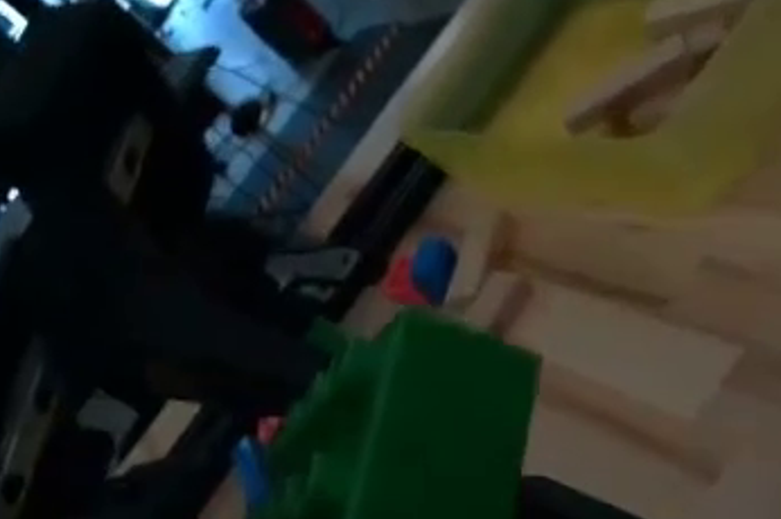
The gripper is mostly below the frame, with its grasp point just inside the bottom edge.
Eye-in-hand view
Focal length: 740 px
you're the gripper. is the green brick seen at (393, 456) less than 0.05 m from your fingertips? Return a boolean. True
